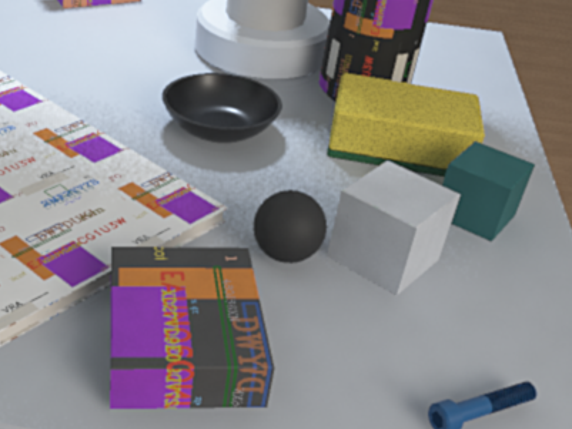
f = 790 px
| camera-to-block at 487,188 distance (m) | 0.505 |
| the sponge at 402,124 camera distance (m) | 0.559 |
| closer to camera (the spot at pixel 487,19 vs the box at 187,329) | box at 187,329 |
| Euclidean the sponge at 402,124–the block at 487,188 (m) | 0.083 |
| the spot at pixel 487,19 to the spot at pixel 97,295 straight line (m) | 2.628 |
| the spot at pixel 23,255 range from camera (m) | 0.426 |
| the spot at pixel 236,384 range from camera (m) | 0.363 |
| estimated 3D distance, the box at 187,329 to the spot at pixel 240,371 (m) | 0.034 |
